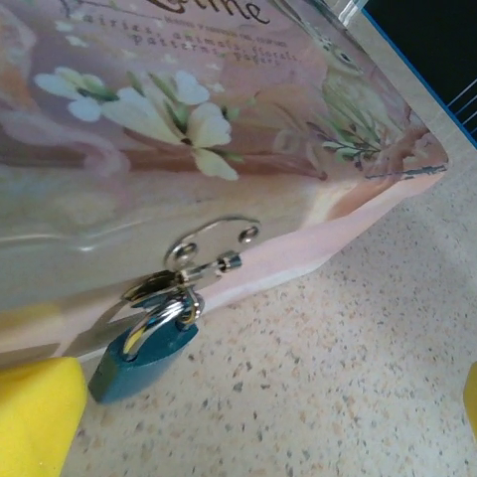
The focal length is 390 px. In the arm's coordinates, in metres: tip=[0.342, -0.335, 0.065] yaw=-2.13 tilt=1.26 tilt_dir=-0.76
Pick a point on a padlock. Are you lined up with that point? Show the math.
Padlock: pixel (144, 356)
Spot straight below the gripper: (187, 431)
Gap right in the picture: about -0.027 m
Gap up in the picture: about 0.005 m
Picture right, in the arm's axes = (cos(yaw), sin(yaw)) = (cos(-2.13), sin(-2.13)) = (-0.531, -0.848)
Picture up, in the arm's axes = (-sin(yaw), cos(yaw)) = (0.848, -0.531)
Move = gap right * picture right + gap up * picture up = -0.027 * (-0.531, -0.848) + 0.005 * (0.848, -0.531) = (0.019, 0.020) m
Goal = tip + move = (0.342, -0.335) + (0.019, 0.020) = (0.361, -0.315) m
Length of the move = sqrt(0.019^2 + 0.020^2) = 0.028 m
Lined up (within 0.02 m)? 0.028 >= 0.02, so no
